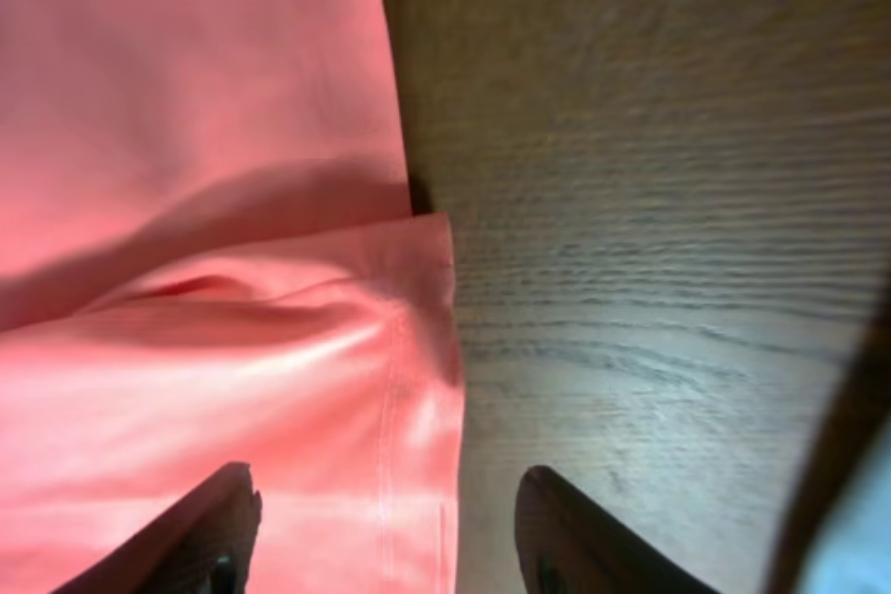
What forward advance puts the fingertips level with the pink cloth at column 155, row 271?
Still 5.5 cm.
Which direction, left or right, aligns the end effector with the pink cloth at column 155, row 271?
From what I can see, left.
